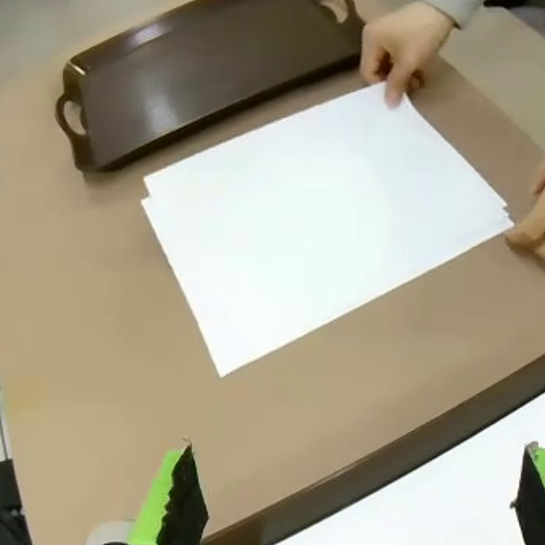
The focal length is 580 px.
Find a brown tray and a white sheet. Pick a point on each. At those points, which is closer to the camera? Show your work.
Brown tray: at (242, 45), depth ≈ 71.9 cm
White sheet: at (316, 212), depth ≈ 55.4 cm
Comparison: 55.4 < 71.9
Answer: white sheet
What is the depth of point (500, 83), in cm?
191.1
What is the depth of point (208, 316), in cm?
50.8
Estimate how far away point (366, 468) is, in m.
0.40
